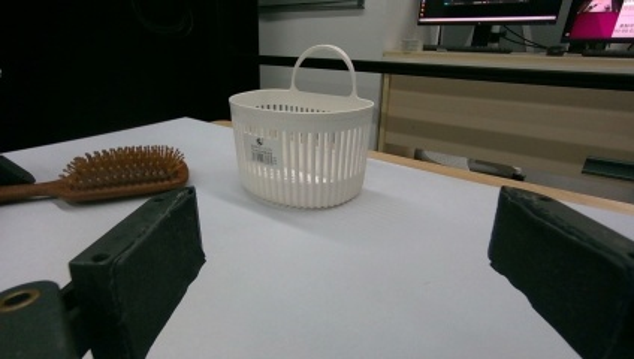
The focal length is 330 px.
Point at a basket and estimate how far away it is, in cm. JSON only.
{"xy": [299, 130], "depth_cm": 29.4}
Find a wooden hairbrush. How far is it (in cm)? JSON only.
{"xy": [139, 169], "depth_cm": 34.7}
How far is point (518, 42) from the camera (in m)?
1.69
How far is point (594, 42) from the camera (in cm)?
129.3
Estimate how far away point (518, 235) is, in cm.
8.2
